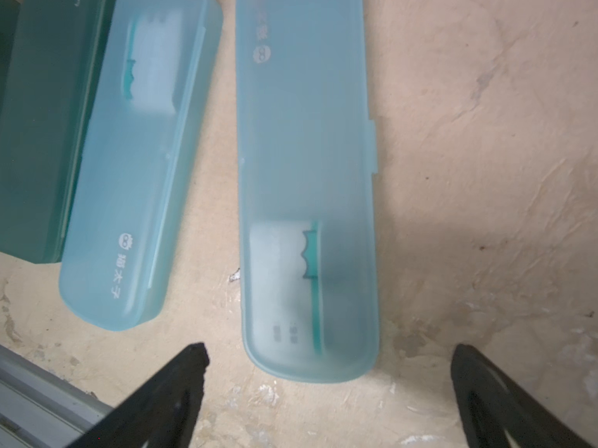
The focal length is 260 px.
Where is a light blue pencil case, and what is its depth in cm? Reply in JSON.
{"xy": [166, 24], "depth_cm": 16.4}
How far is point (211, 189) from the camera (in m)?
0.170
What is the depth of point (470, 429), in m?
0.086
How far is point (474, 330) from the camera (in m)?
0.129
